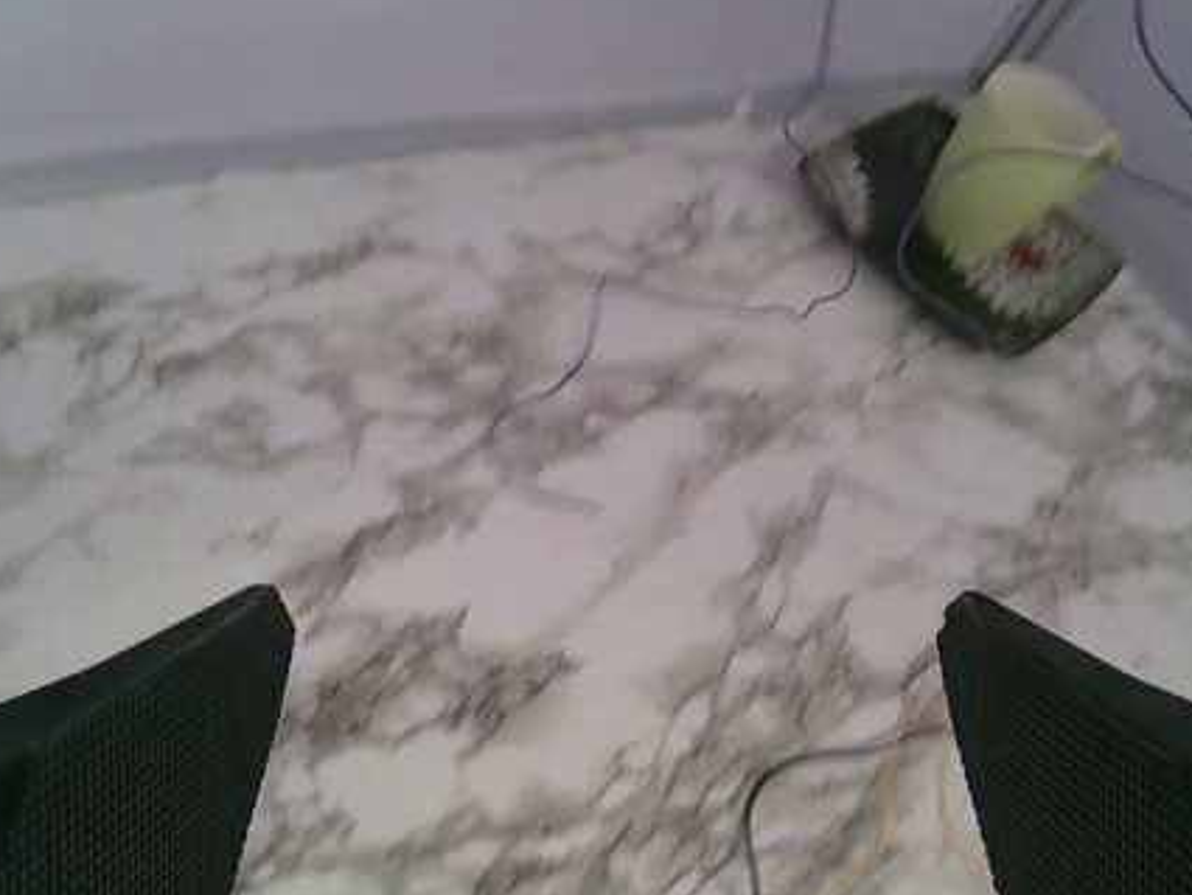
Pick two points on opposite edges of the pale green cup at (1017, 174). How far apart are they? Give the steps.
Actual size ≈ 8.2 cm
Edge pixels: (960, 117), (1051, 208)
Size in pixels = √((1051 - 960)² + (208 - 117)²) = 129 px
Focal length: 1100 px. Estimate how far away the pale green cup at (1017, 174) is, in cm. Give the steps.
Distance from the camera = focal length × actual size / size in pixels = 1100 × 8.2 / 129 = 69.9 cm
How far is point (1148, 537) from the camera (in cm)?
66.3
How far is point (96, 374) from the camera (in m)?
0.495
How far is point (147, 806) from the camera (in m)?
0.106
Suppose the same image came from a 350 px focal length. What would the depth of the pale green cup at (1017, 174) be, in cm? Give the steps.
Distance from the camera = focal length × actual size / size in pixels = 350 × 8.2 / 129 = 22.2 cm
